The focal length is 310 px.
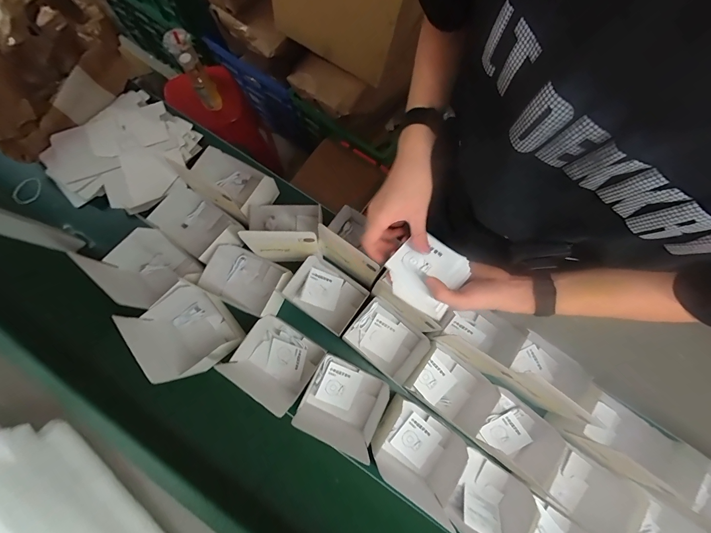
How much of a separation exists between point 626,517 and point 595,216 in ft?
2.036

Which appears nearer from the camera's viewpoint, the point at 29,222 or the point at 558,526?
the point at 29,222

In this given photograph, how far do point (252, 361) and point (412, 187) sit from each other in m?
0.524

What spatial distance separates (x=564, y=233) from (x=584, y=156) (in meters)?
0.146

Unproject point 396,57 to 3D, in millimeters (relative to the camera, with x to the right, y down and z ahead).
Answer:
(132, -678, 1009)

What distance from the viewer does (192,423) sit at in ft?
2.381

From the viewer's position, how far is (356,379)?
0.681 meters

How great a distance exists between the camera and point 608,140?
231mm

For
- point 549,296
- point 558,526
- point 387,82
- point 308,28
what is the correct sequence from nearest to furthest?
point 549,296
point 558,526
point 308,28
point 387,82

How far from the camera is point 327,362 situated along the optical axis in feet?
2.197

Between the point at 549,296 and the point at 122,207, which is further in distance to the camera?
the point at 122,207

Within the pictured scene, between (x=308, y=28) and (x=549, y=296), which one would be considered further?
(x=308, y=28)

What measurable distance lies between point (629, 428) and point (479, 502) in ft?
1.259

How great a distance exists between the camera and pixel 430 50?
0.395 m

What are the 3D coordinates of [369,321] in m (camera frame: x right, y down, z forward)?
(0.032, 0.125, 0.711)

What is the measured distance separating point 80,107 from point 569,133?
1061 millimetres

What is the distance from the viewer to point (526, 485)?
0.611 m

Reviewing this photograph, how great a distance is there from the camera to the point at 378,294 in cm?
66.7

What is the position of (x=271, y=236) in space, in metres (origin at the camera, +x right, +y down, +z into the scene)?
(-0.153, -0.055, 0.566)

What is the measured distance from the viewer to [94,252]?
755mm

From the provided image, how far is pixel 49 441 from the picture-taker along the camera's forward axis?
230 millimetres

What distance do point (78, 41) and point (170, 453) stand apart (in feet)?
3.401

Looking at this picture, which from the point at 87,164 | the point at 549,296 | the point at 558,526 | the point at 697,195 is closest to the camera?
the point at 697,195
